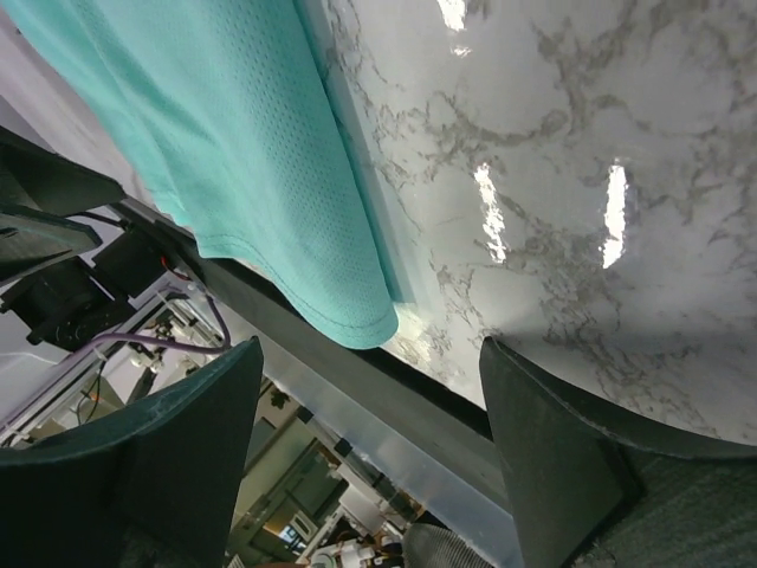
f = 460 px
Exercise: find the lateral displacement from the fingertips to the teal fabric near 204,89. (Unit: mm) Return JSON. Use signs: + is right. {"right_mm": -48}
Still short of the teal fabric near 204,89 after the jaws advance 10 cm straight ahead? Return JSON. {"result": false}
